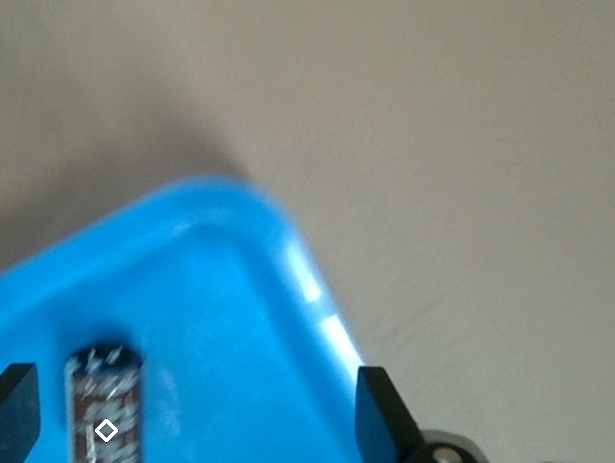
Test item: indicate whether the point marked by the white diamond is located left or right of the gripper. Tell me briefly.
My answer: left.
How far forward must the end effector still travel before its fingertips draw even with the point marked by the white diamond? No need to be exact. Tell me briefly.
3cm more.
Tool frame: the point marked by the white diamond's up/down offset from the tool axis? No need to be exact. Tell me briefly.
3cm down.
